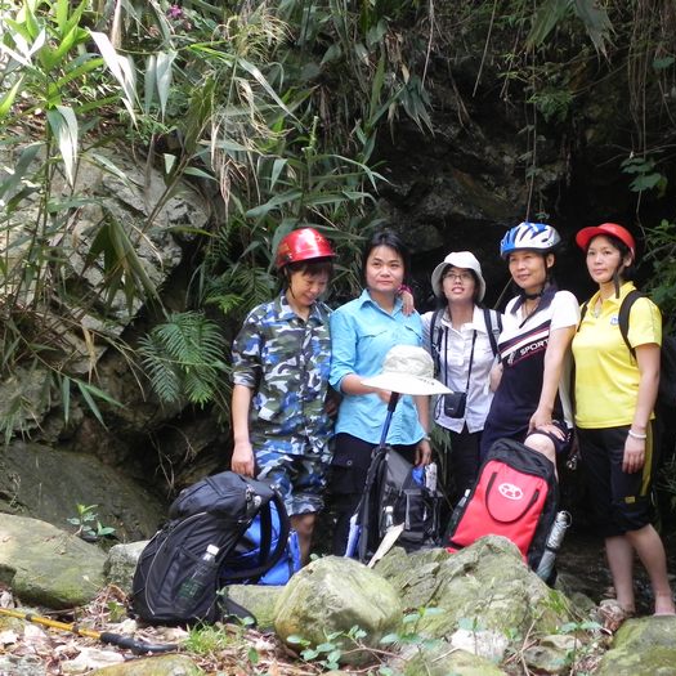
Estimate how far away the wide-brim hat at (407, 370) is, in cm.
498.0
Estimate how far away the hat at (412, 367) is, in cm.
498.0
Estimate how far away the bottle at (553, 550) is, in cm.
483.0
